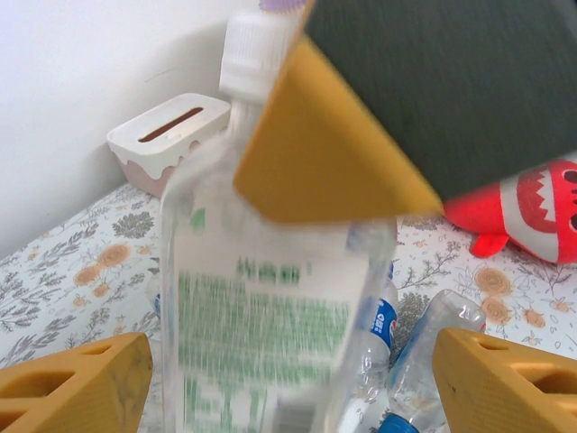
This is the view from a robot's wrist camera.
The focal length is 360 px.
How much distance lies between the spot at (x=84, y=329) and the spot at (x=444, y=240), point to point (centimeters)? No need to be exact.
approx. 46cm
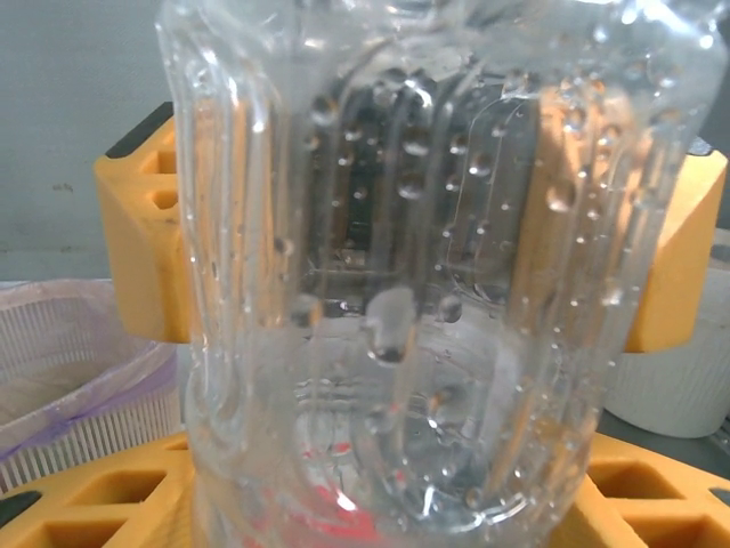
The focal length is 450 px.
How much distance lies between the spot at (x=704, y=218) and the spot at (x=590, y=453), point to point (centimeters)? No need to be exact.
approx. 4cm
